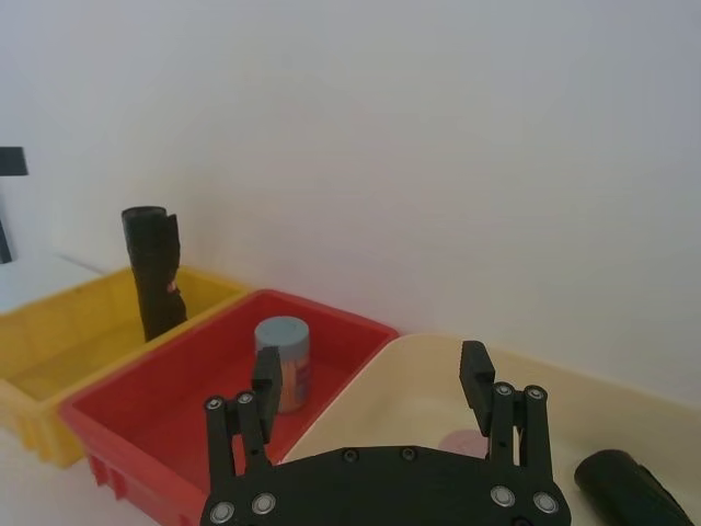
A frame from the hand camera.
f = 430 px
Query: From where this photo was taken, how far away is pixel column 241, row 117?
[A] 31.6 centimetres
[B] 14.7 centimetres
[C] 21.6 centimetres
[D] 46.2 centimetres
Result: [D] 46.2 centimetres
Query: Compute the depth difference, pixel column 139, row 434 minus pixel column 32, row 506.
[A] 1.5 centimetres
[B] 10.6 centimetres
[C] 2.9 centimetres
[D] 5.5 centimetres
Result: [D] 5.5 centimetres
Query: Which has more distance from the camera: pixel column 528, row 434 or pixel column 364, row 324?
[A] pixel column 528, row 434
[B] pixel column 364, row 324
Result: [B] pixel column 364, row 324
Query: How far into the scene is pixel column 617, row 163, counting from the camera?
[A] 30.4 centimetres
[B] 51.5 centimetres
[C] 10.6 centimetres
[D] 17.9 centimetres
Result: [A] 30.4 centimetres
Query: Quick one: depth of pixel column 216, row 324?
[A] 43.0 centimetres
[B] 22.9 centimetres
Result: [A] 43.0 centimetres
